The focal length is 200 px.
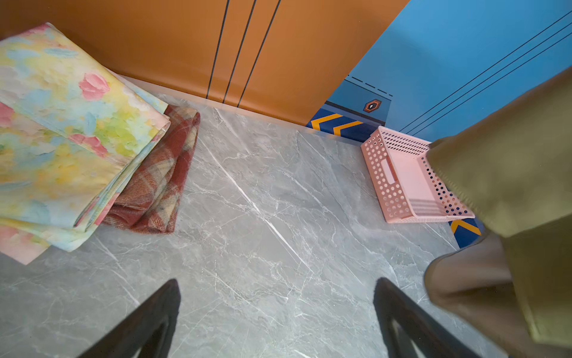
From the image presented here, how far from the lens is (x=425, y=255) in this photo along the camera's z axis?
56.1 centimetres

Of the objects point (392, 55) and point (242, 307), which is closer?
point (242, 307)

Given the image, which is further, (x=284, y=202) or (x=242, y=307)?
(x=284, y=202)

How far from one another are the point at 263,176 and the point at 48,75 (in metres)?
0.324

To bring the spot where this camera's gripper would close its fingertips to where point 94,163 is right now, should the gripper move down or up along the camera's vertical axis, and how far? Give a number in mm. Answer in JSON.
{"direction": "up", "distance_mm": 64}

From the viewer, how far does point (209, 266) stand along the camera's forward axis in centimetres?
30.5

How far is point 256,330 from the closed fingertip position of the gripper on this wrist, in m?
0.267

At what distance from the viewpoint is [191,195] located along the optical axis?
0.337 meters

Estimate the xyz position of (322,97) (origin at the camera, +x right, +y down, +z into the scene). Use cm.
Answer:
(10.9, -18.3, 50.0)

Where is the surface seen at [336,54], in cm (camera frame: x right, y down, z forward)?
(11.7, -22.9, 40.6)

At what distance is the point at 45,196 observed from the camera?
0.645 feet

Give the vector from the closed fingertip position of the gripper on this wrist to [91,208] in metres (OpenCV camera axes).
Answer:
(-0.203, -0.017, 0.124)

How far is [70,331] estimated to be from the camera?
219 millimetres

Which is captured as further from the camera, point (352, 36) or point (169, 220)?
point (352, 36)

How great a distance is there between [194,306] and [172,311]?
23.3 centimetres

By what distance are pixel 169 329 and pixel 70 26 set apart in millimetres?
461

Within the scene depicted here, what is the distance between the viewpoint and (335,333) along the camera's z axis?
35.3cm

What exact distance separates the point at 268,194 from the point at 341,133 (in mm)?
356

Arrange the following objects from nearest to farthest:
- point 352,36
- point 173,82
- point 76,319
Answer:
point 76,319
point 352,36
point 173,82

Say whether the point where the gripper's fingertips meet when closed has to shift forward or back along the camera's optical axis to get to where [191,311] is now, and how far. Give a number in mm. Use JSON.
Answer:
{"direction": "forward", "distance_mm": 179}

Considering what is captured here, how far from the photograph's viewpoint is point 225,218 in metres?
0.347

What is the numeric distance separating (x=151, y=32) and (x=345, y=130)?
1.706ft

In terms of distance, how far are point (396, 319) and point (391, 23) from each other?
45.2 centimetres

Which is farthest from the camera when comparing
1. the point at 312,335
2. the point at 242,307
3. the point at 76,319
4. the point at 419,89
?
the point at 419,89

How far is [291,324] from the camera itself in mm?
326

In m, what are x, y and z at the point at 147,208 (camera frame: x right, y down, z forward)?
(-0.177, 0.042, 0.272)

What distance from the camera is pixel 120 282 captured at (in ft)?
0.830
